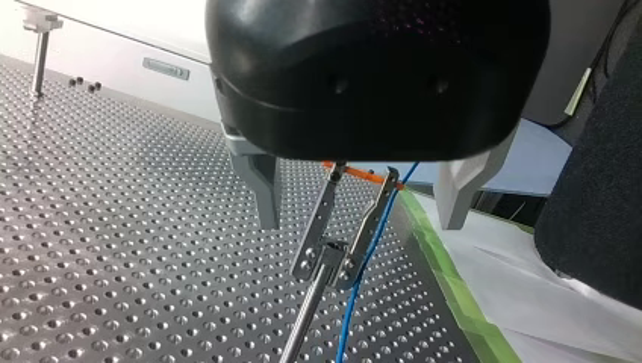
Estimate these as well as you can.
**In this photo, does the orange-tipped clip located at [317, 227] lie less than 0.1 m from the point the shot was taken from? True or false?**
False

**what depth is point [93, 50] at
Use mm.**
1105 mm

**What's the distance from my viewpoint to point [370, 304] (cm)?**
42.9 cm

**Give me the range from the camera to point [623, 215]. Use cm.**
74.4 cm

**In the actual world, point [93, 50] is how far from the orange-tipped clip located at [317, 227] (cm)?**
111.3 cm

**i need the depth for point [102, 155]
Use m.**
0.529 m

